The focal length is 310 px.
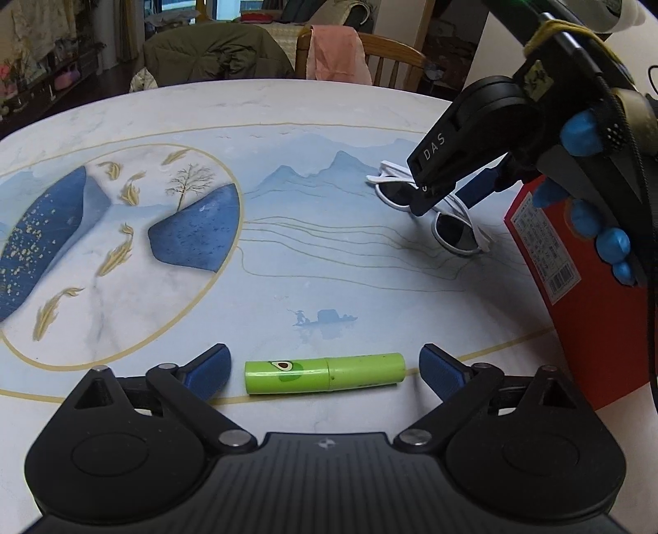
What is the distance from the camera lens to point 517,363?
0.589ft

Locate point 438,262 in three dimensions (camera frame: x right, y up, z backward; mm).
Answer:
(87, 9, -227)

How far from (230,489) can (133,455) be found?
23 millimetres

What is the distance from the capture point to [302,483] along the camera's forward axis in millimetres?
47

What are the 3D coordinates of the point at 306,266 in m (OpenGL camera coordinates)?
(-0.013, 0.005, -0.206)

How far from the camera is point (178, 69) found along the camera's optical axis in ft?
2.75

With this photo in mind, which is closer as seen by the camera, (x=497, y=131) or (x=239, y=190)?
(x=497, y=131)

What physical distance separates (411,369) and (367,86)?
492mm

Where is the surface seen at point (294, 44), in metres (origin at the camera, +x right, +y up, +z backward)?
(-0.178, 1.318, -1.397)

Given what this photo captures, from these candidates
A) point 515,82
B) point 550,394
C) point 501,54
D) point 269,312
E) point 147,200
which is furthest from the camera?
point 501,54

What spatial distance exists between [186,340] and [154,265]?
0.212 feet

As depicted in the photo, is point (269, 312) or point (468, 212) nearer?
point (269, 312)

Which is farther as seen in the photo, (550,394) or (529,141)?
(529,141)

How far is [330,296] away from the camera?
0.19 meters

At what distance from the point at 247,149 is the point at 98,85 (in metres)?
3.98

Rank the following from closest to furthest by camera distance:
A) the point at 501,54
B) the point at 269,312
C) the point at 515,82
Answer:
the point at 515,82
the point at 269,312
the point at 501,54

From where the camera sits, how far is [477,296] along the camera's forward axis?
0.21 m

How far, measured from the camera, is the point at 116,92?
220.2 cm

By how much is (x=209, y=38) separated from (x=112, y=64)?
3874mm

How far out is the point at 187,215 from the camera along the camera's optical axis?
0.727 feet

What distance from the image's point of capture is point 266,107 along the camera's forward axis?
0.36 metres

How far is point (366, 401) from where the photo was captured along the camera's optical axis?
0.509 feet

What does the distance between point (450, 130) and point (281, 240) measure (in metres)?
0.14
